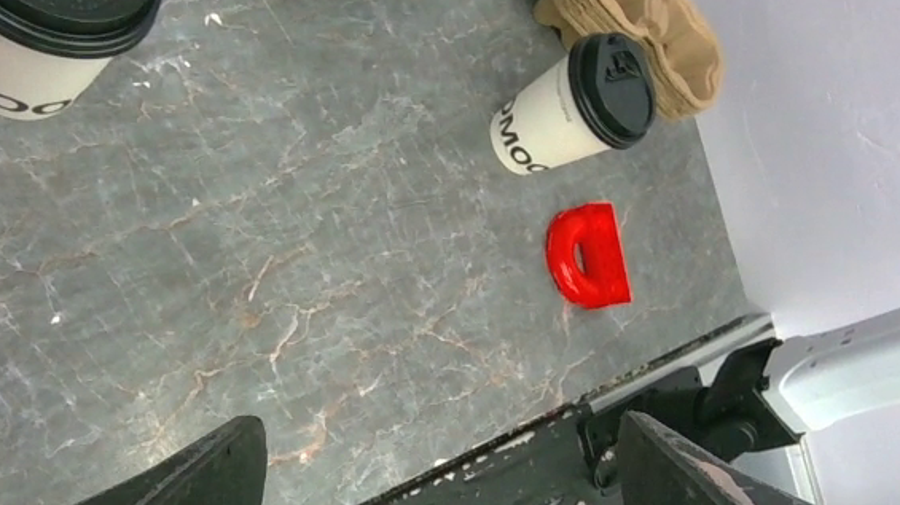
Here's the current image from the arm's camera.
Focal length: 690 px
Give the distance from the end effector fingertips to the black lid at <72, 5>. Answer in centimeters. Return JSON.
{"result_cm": 24.8}

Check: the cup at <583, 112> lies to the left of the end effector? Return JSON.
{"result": false}

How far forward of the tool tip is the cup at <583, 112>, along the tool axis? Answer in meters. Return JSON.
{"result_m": 0.368}

